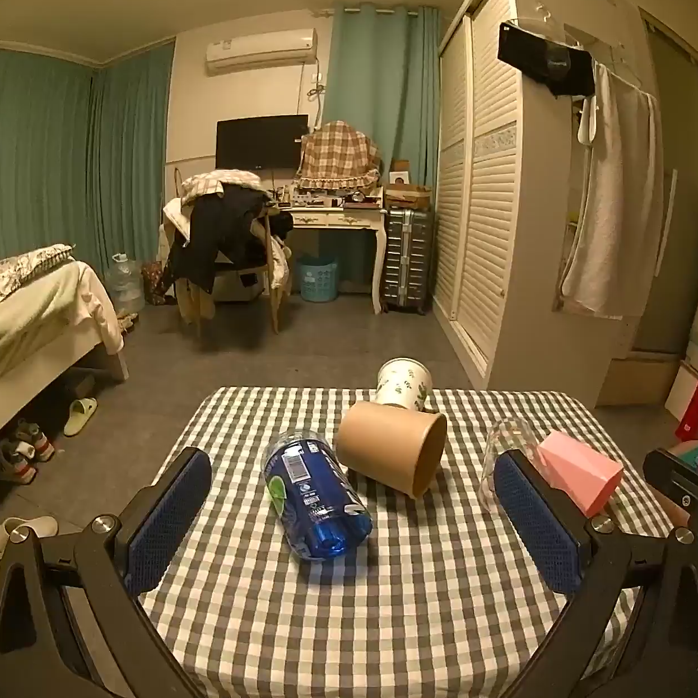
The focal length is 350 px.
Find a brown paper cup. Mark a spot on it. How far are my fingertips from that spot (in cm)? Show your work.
Where the fingertips would meet: at (351, 443), depth ≈ 13.1 cm
Brown paper cup: at (394, 446), depth ≈ 29.5 cm
Ahead = object depth - fingertip depth = 29.5 - 13.1 = 16.4 cm
Right of the fingertips ≈ 3.7 cm
Down from the fingertips ≈ 4.7 cm
Total distance = √(ahead² + right² + down²) = √(16.4² + 3.7² + 4.7²) = 17.5 cm
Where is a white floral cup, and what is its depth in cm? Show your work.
Position in the image: (403, 380)
Edge pixels: (378, 377), (431, 388)
Size in pixels = √((431 - 378)² + (388 - 377)²) = 54 px
Real size ≈ 6.8 cm
Depth = focal length · real size / size in pixels = 350 · 6.8 / 54 = 44.1 cm
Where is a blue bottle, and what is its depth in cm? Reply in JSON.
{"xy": [319, 509], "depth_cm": 23.4}
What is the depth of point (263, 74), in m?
1.98
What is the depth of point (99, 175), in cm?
235.1
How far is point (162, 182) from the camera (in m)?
2.42
